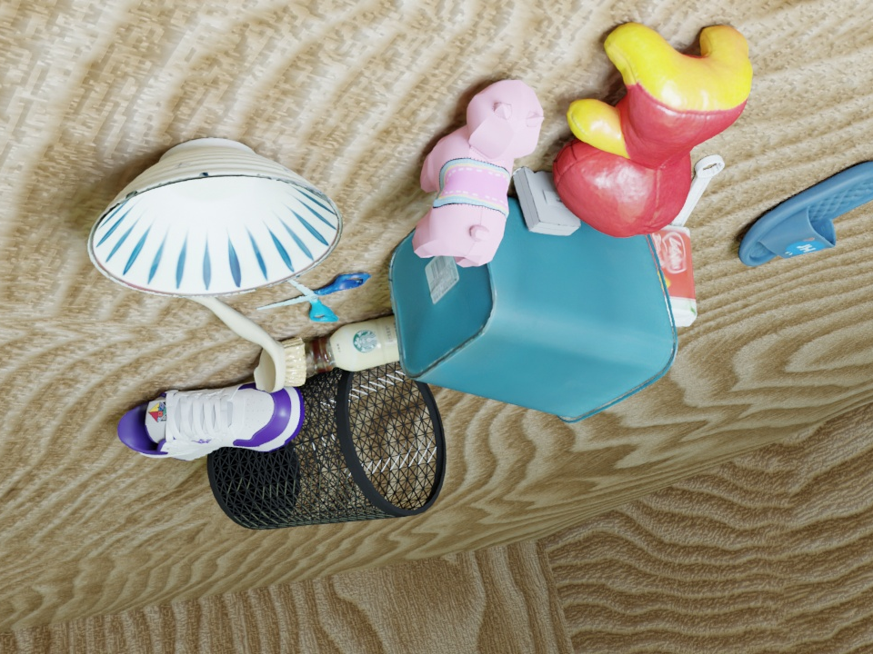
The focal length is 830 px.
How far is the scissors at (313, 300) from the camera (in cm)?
88.1
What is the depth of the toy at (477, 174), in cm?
66.4
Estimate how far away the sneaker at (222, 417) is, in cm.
99.6
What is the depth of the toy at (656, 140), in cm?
70.2
